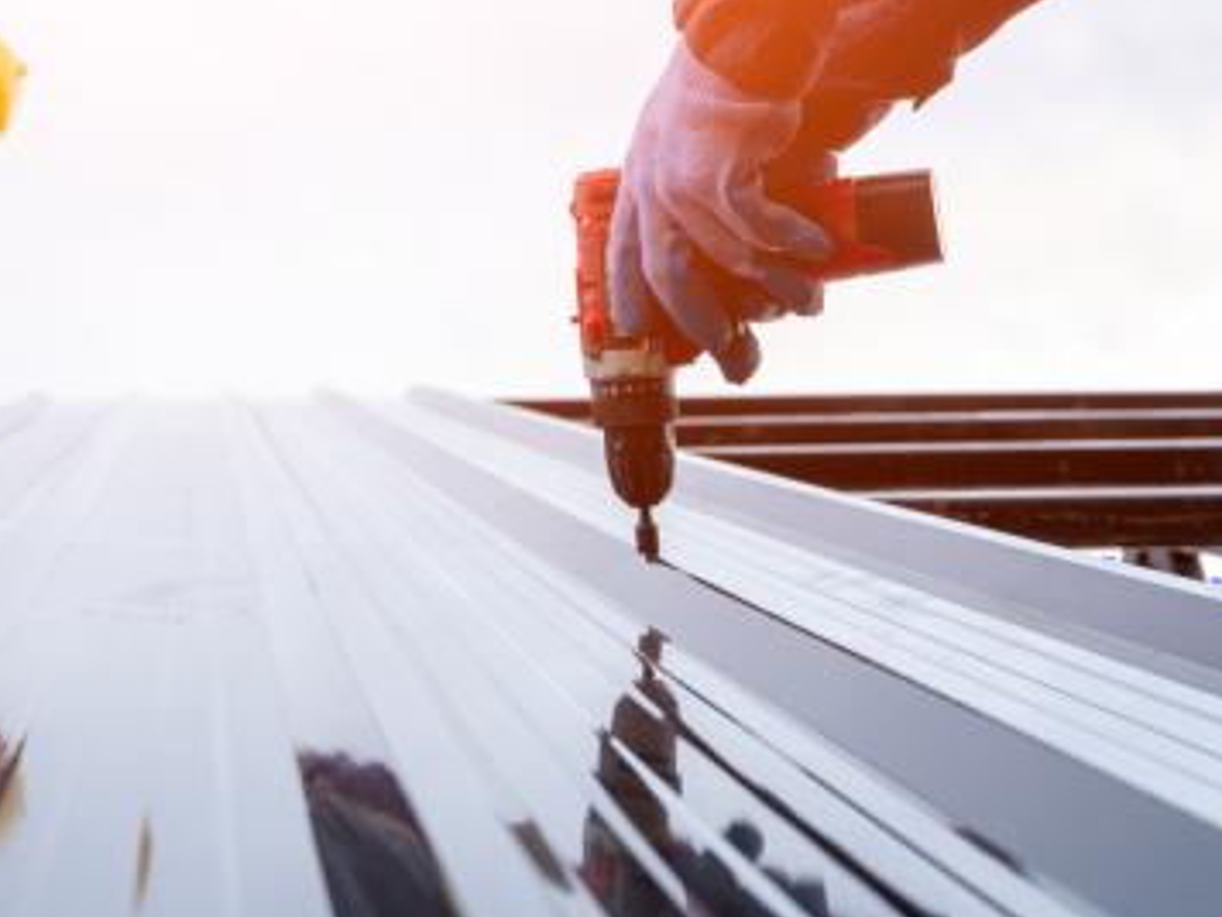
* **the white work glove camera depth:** 906 mm
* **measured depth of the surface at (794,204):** 919 mm
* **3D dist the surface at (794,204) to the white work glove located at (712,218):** 50 mm
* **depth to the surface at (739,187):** 893 mm
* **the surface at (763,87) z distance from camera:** 868 mm
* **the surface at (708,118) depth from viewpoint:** 879 mm
